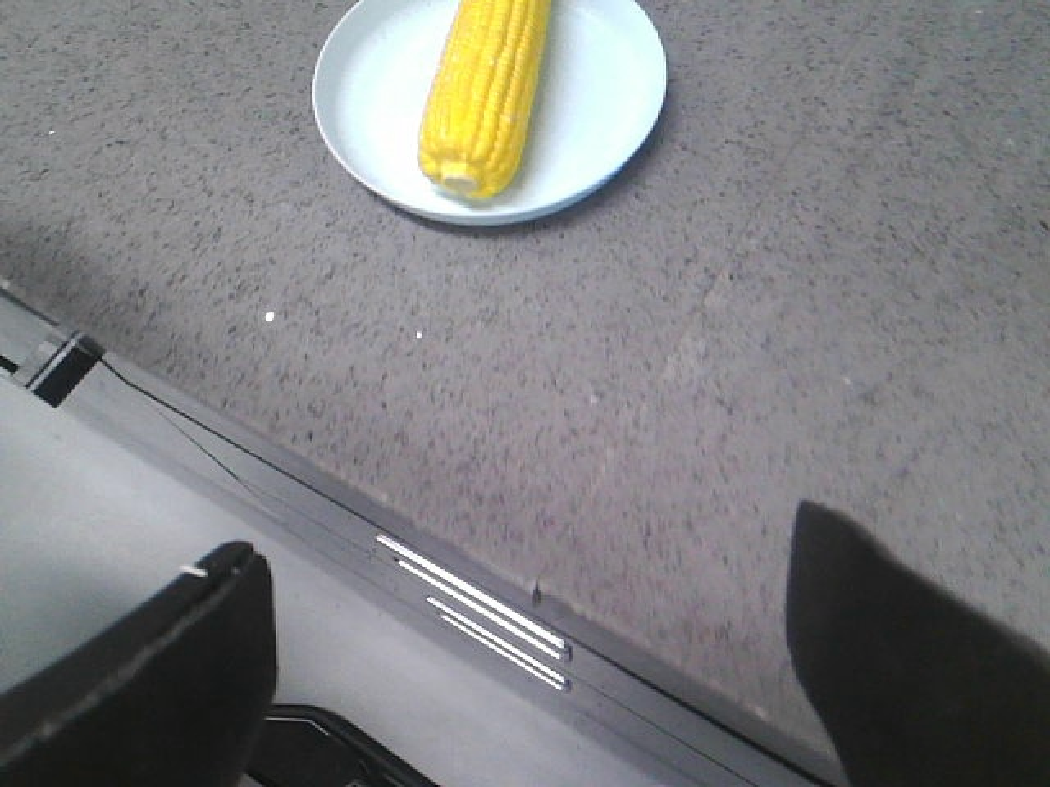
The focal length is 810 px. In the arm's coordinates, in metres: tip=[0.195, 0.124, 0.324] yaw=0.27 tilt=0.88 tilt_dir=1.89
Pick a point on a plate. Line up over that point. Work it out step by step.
Plate: pixel (602, 82)
Spot straight below the gripper: (575, 746)
Offset right in the picture ≈ 0.030 m
Offset up in the picture ≈ 0.327 m
Picture right, in the arm's axes = (cos(yaw), sin(yaw)) = (cos(0.27), sin(0.27)) = (0.964, 0.267)
Picture up, in the arm's axes = (-sin(yaw), cos(yaw)) = (-0.267, 0.964)
Move = offset right × picture right + offset up × picture up = 0.030 × (0.964, 0.267) + 0.327 × (-0.267, 0.964) = (-0.058, 0.323) m
Goal = tip + move = (0.195, 0.124) + (-0.058, 0.323) = (0.137, 0.447) m
Distance to move = √((-0.058)² + 0.323²) = 0.328 m
Lined up before the move (within 0.02 m)? 0.328 ≥ 0.02, so no
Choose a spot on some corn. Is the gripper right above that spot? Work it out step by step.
Corn: pixel (483, 90)
Spot straight below the gripper: (575, 746)
Offset right in the picture ≈ -0.029 m
Offset up in the picture ≈ 0.278 m
Picture right, in the arm's axes = (cos(yaw), sin(yaw)) = (cos(0.27), sin(0.27)) = (0.964, 0.267)
Picture up, in the arm's axes = (-sin(yaw), cos(yaw)) = (-0.267, 0.964)
Move = offset right × picture right + offset up × picture up = -0.029 × (0.964, 0.267) + 0.278 × (-0.267, 0.964) = (-0.102, 0.260) m
Goal = tip + move = (0.195, 0.124) + (-0.102, 0.260) = (0.093, 0.384) m
Distance to move = √((-0.102)² + 0.260²) = 0.279 m
Lined up (within 0.02 m)? 0.279 ≥ 0.02, so no
